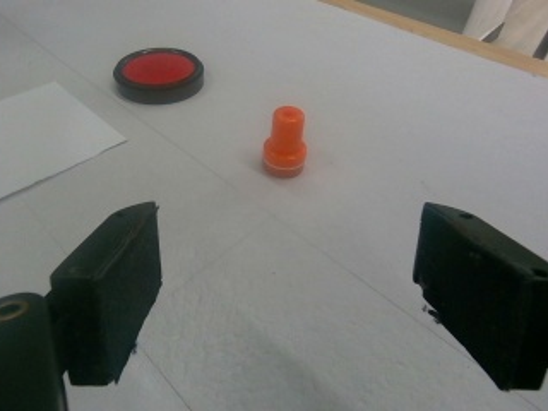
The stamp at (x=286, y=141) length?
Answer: I'd guess 4cm.
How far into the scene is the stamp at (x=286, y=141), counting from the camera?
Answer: It's about 21cm away.
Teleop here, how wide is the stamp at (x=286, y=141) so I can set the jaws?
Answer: Approximately 2cm.
